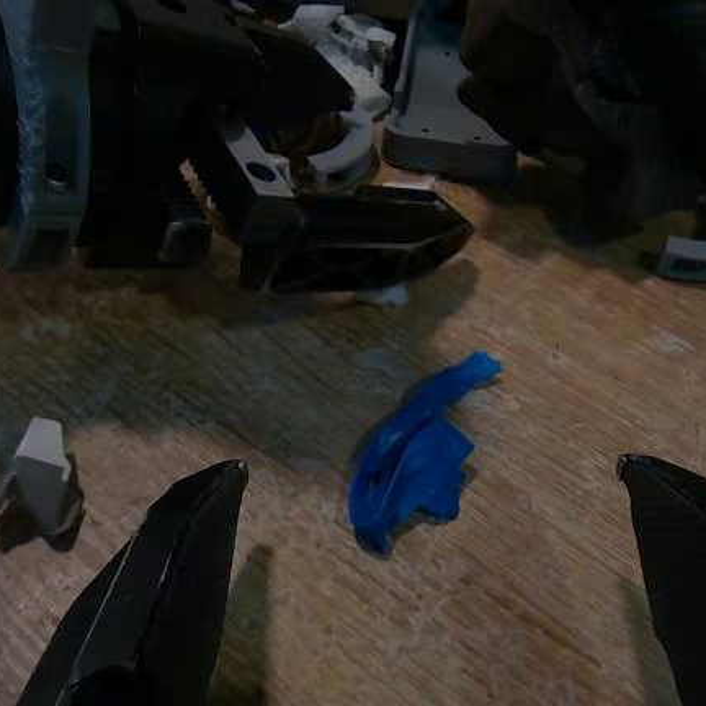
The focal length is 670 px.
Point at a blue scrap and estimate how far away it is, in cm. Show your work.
Pixel: (412, 448)
Endpoints: (369, 435), (465, 463)
Size in pixels = √((465 − 369)² + (463 − 435)²) = 100 px
True size ≈ 2.4 cm
Depth = focal length × true size / size in pixels = 670 × 2.4 / 100 = 16.1 cm
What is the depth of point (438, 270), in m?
0.217
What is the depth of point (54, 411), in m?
0.161
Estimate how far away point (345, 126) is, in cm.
22.8
